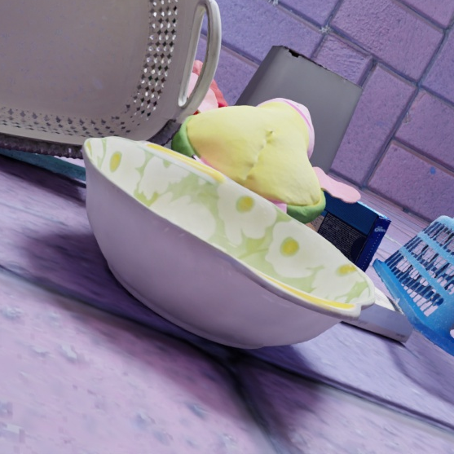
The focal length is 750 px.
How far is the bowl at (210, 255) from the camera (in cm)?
44.0
